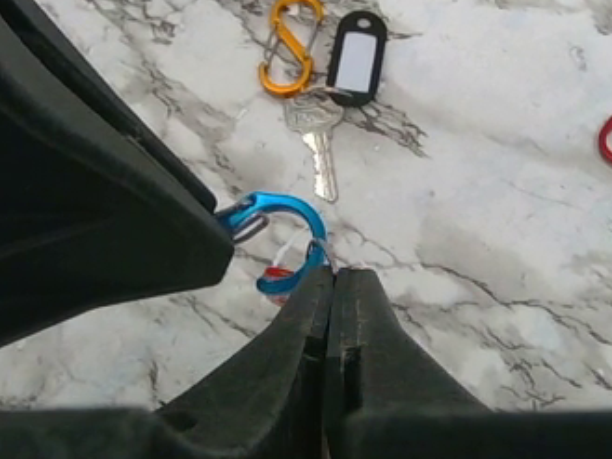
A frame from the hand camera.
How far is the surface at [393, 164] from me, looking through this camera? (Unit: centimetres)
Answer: ~29.8 centimetres
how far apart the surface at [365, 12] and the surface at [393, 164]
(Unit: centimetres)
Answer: ~7.4 centimetres
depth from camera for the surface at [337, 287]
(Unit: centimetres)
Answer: ~13.0 centimetres
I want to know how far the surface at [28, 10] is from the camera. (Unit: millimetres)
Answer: ~117 millimetres
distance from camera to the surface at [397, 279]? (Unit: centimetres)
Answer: ~28.3 centimetres
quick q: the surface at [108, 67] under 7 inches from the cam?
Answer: No
